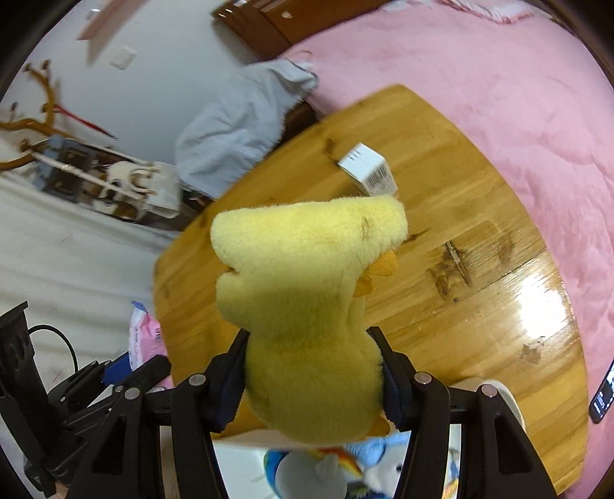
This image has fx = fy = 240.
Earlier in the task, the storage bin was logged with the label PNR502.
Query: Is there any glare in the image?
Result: Yes, there is a bright patch of reflected light on the right side of the glossy surface.
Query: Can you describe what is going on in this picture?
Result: A black gripper holds a yellow plush toy above a wooden table, with a small white box further back. Pink fabric lies on the right, and there is pale fabric and some mechanical or electronic parts on the left. Part of a container with colourful things in it shows at the bottom.
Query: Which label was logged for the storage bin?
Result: The storage bin was logged with the label PNR502.
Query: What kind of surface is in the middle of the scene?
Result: A glossy wooden tabletop
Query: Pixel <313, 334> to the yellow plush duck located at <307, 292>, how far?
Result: 0.017 m
